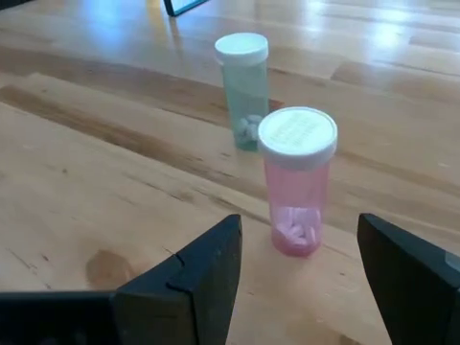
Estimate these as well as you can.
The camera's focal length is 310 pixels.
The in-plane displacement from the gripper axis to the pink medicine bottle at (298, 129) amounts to 0.3 centimetres to the left and 3.3 centimetres up.
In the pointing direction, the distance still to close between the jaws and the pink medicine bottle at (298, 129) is 0.5 centimetres.
